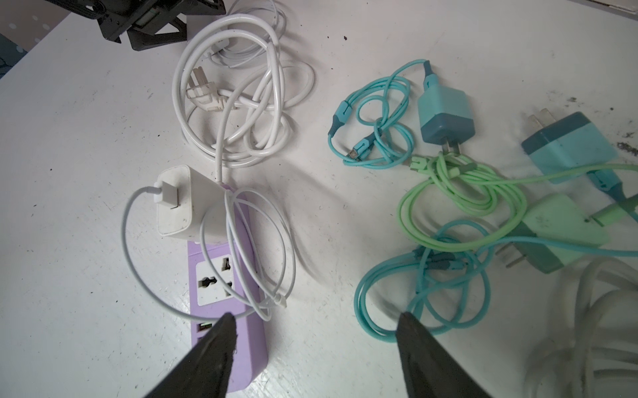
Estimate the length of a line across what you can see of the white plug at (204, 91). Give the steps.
Actual size ≈ 3.3 cm
Edges: (192, 102), (214, 84)
Size in pixels = √((214 - 192)² + (102 - 84)²) = 28 px
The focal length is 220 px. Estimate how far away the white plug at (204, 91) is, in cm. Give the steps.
Distance from the camera = focal length × actual size / size in pixels = 220 × 3.3 / 28 = 25.9 cm
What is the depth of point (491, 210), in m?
0.18
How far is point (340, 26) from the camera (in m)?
0.29
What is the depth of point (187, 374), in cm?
6.2
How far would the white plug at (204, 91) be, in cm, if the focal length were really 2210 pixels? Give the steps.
Distance from the camera = focal length × actual size / size in pixels = 2210 × 3.3 / 28 = 260.5 cm
